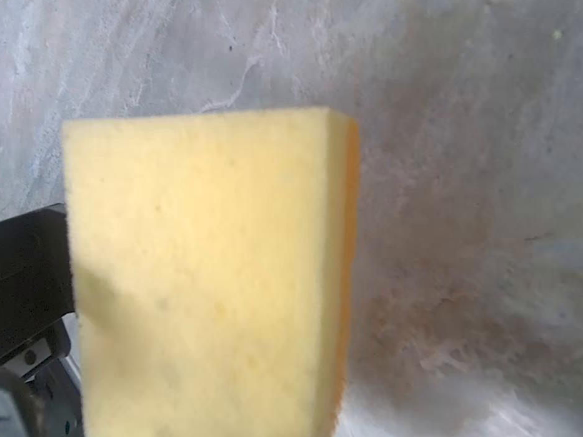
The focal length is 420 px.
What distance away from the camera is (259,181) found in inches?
3.02

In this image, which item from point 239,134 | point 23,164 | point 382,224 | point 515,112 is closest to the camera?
point 239,134

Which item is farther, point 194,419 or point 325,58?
point 325,58

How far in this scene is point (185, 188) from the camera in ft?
0.277

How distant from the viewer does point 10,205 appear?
0.378 meters

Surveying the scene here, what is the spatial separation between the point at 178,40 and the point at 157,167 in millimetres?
156

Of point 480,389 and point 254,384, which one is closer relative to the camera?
point 254,384

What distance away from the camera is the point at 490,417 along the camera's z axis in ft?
0.424

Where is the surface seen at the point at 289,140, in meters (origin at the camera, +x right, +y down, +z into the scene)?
(-0.001, -0.013, 0.073)

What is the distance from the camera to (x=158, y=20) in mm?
231

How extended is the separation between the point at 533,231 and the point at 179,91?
175mm

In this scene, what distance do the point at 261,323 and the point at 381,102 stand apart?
0.320 feet

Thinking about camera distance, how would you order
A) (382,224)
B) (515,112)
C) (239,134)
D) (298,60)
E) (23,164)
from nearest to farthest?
(239,134)
(515,112)
(382,224)
(298,60)
(23,164)

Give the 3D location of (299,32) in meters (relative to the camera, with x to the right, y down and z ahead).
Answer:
(0.003, -0.070, 0.171)

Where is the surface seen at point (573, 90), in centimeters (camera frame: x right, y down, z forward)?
(7.6, -3.2, 11.6)

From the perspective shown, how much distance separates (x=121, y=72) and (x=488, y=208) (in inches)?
8.72

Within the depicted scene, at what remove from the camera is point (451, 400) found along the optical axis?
136mm

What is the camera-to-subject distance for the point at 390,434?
0.150 m

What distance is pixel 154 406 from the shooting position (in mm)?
95

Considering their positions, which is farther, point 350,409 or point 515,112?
point 350,409

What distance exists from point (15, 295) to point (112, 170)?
11.0 centimetres

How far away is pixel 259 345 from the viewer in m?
0.079

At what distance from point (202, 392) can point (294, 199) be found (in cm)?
4.4
